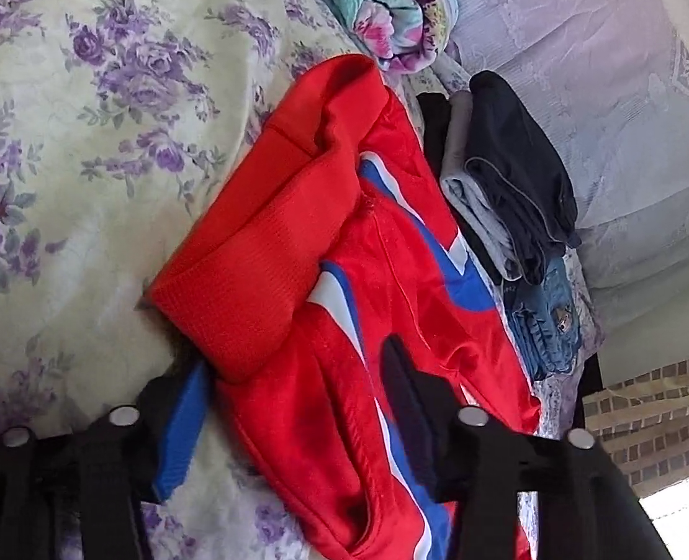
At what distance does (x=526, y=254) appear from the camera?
514mm

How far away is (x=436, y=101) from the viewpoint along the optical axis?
53.5 centimetres

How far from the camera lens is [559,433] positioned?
88.2 cm

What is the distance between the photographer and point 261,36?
19.5 cm

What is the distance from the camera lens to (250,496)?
0.108 metres

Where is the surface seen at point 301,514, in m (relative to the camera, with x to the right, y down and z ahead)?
(-0.013, 0.084, 0.117)

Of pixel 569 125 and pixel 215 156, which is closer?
pixel 215 156

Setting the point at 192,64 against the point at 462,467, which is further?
the point at 192,64

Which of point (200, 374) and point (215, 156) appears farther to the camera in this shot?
point (215, 156)

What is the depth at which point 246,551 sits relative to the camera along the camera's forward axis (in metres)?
0.098

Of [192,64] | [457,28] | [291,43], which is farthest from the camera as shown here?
[457,28]

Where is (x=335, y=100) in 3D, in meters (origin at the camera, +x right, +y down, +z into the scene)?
(-0.004, -0.107, 0.210)

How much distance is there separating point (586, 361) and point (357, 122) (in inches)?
46.12

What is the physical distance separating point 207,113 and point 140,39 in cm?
4.9

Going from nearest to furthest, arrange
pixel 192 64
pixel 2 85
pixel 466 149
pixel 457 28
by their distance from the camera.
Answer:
pixel 2 85, pixel 192 64, pixel 466 149, pixel 457 28

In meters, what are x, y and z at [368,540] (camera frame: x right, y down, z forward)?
(0.013, 0.105, 0.128)

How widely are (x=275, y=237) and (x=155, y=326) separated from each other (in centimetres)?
5.4

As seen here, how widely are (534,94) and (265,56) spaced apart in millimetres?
745

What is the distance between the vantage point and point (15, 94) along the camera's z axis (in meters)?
0.075

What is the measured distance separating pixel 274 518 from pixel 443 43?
0.444 meters

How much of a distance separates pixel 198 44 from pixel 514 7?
2.451 ft

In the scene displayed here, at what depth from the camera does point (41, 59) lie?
83 mm

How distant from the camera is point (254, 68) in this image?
0.589ft
